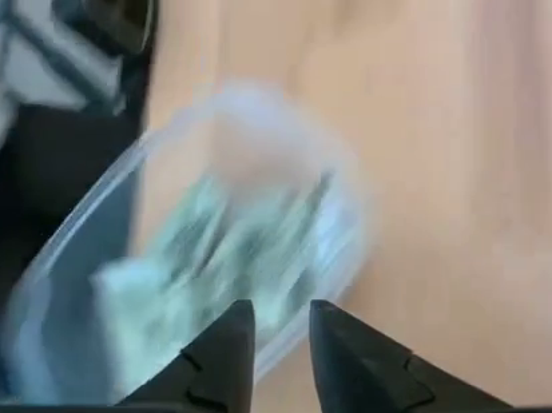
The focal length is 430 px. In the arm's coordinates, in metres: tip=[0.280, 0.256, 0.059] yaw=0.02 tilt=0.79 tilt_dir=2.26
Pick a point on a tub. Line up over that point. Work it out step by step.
Tub: at (340, 251)
Where the gripper would land: (354, 325)
Gap right in the picture ≈ -0.002 m
Gap up in the picture ≈ 0.027 m
Picture right, in the arm's axes = (cos(yaw), sin(yaw)) = (cos(0.02), sin(0.02)) = (1.000, 0.020)
Picture up, in the arm's axes = (-sin(yaw), cos(yaw)) = (-0.020, 1.000)
Move = gap right · picture right + gap up · picture up = -0.002 · (1.000, 0.020) + 0.027 · (-0.020, 1.000) = (-0.003, 0.027) m
New position = tip + move = (0.280, 0.256) + (-0.003, 0.027) = (0.277, 0.283) m
Length of the move = √((-0.003)² + 0.027²) = 0.027 m
Lined up already (within 0.02 m)? 0.027 ≥ 0.02, so no
